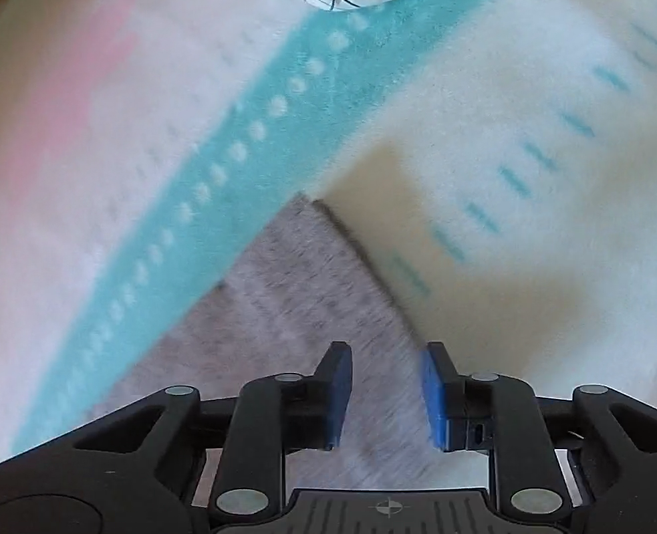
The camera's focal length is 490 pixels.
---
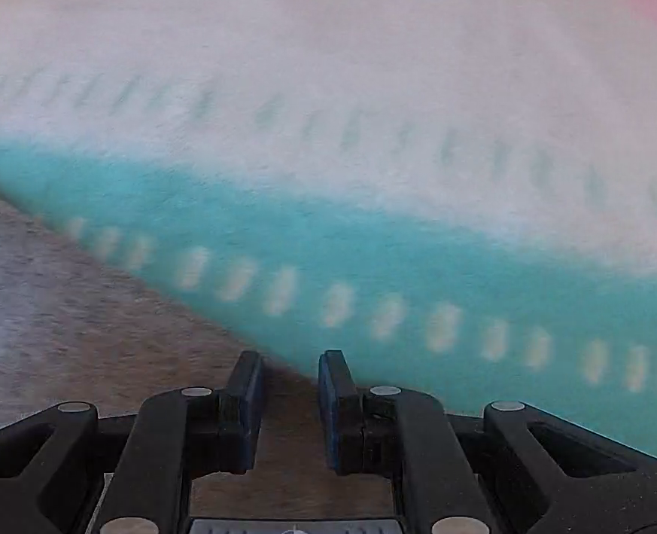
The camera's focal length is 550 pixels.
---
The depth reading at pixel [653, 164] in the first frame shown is 18 cm.
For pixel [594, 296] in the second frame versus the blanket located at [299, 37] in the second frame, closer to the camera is pixel [594, 296] in the second frame.
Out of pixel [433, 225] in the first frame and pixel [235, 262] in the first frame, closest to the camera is pixel [433, 225] in the first frame.
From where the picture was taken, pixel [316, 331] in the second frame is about 19 cm away.
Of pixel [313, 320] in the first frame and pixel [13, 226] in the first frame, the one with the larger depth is pixel [13, 226] in the first frame.
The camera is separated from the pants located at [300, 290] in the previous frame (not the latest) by 24 cm.
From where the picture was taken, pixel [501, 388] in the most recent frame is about 18 cm away.
